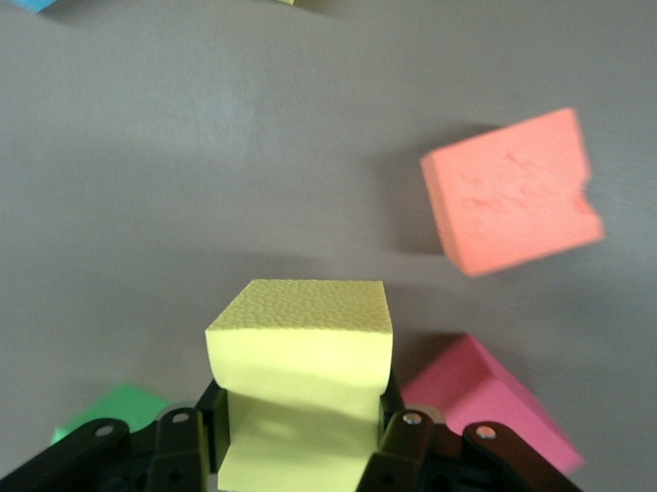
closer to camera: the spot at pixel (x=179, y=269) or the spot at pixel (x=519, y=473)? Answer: the spot at pixel (x=519, y=473)
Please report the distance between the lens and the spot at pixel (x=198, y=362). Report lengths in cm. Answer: Approximately 27.1 centimeters.
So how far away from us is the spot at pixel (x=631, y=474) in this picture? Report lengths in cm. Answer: It's 24.9 centimeters away.
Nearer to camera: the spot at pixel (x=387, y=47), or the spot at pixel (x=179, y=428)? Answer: It looks like the spot at pixel (x=179, y=428) is nearer.
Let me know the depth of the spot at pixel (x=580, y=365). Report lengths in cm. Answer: Looks like 24.3 centimeters.
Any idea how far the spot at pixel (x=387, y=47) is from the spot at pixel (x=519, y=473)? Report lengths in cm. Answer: Around 21.7 centimeters.
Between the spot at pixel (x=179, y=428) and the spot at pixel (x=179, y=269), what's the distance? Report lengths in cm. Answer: roughly 16.8 centimeters
